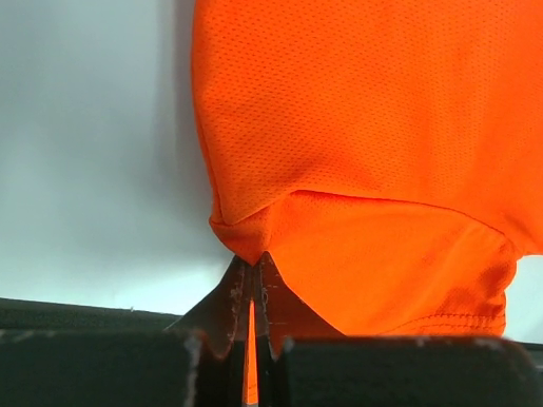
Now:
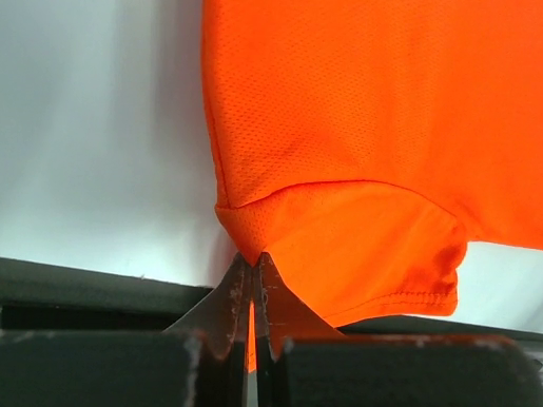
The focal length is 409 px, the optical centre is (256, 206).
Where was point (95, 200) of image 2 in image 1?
[72, 234]
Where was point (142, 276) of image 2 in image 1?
[132, 308]
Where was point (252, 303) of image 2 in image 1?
on the gripper
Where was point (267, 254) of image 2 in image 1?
on the gripper
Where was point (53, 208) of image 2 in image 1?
[24, 244]
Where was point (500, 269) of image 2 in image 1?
[538, 285]
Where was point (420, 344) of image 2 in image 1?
on the gripper
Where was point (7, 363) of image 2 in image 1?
on the gripper
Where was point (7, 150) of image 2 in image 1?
out of view
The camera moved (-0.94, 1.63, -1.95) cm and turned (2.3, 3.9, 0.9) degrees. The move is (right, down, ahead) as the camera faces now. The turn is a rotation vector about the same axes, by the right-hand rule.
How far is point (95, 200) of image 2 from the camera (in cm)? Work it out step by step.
Same point in image 1: (72, 234)
Lens distortion: small
Corrected for the turn = (72, 234) rotated by (-2.3, -3.9, -0.9) degrees = (37, 255)
Parallax in x = 37 - 95 = -58 px
Pixels from centre = 37 - 256 = -219 px
Depth = (focal length · move right - pixels from centre · move ahead) / parallax = (409 · (-0.94) - (-219) · (-1.95)) / (-58) = (-384.46 - 427.05) / (-58) = -811.51 / (-58) = 14.0 cm
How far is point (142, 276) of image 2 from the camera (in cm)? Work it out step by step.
Same point in image 1: (132, 308)
Lens distortion: small
Corrected for the turn = (132, 308) rotated by (-2.3, -3.9, -0.9) degrees = (101, 330)
Parallax in y = 330 - 276 = 54 px
Pixels from centre = 330 - 206 = 124 px
Depth = (focal length · move down - pixels from centre · move ahead) / parallax = (409 · 1.63 - 124 · (-1.95)) / 54 = (666.67 - (-241.8)) / 54 = 908.47 / 54 = 16.8 cm
